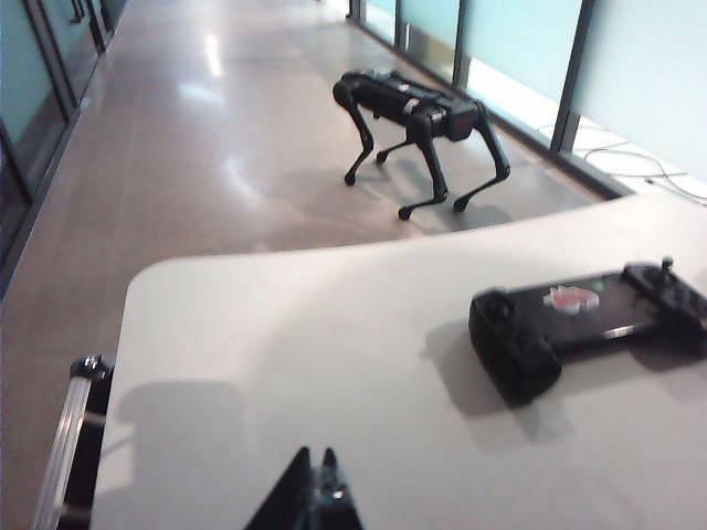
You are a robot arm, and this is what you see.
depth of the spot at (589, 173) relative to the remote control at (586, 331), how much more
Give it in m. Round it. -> 1.7m
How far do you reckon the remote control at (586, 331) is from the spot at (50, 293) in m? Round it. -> 1.7m
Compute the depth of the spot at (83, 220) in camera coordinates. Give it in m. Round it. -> 2.0m
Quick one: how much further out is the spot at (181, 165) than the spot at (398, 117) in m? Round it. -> 0.6m
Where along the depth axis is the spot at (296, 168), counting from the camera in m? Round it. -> 2.4m
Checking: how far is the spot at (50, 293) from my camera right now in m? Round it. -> 1.6m
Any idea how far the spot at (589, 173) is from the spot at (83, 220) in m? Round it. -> 2.1m
